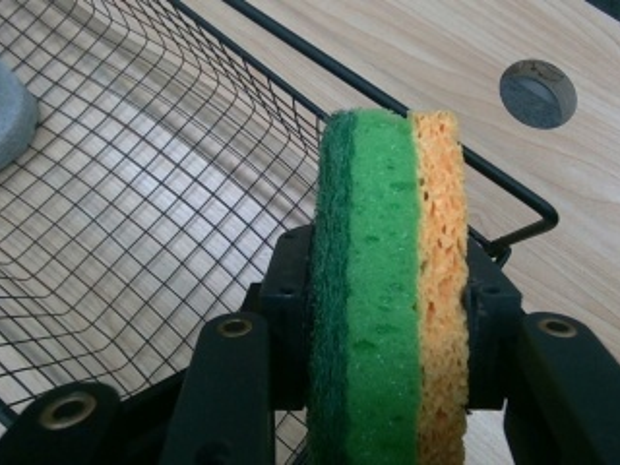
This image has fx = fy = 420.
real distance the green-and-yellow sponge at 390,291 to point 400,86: 21 cm.
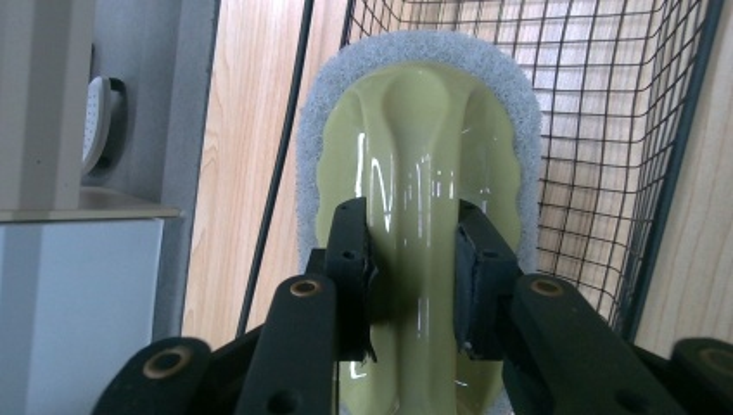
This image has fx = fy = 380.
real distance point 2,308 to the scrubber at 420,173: 129 cm.
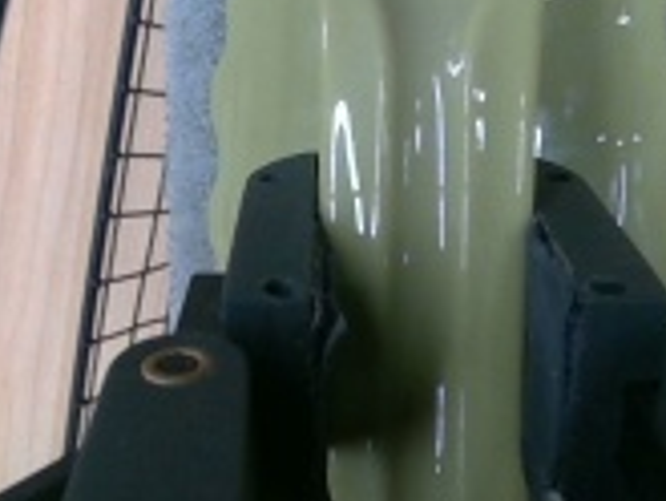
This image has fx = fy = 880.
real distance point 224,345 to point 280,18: 4 cm.
